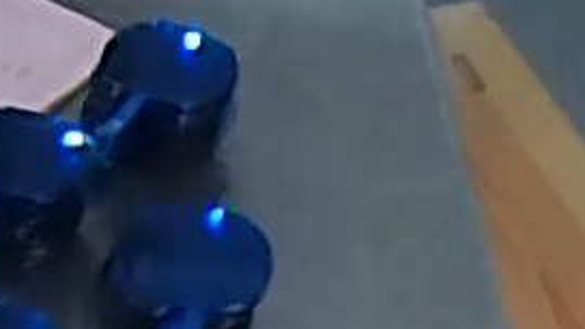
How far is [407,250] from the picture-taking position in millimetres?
637

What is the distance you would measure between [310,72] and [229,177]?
0.337 ft

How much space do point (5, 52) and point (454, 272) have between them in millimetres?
273

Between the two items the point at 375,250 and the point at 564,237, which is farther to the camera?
the point at 564,237

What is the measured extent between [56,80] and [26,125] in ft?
0.234

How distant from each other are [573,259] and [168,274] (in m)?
0.302

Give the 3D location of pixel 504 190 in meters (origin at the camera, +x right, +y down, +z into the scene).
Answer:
(0.137, 0.017, 0.894)

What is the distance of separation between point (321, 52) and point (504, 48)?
0.316 meters

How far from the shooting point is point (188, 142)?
0.665 metres

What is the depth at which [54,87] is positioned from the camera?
2.383ft

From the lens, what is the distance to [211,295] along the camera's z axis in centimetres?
64.5

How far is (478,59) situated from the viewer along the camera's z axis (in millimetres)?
1012

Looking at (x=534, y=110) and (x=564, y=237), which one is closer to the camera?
(x=564, y=237)

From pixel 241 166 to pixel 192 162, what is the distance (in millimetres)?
28

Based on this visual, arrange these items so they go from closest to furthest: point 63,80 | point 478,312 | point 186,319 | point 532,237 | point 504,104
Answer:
point 186,319 < point 478,312 < point 63,80 < point 532,237 < point 504,104

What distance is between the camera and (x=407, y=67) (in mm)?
744

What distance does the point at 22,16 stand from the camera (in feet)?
2.474

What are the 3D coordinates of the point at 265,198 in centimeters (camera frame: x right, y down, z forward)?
(-1.3, 1.6, 64.7)

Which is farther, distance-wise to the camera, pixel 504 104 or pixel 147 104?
pixel 504 104

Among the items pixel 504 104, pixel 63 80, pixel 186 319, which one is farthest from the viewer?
pixel 504 104

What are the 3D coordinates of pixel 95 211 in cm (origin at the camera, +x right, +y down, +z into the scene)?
(-9.8, 2.4, 68.4)

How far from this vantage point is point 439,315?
2.006ft

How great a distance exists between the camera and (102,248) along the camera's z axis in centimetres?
69.6
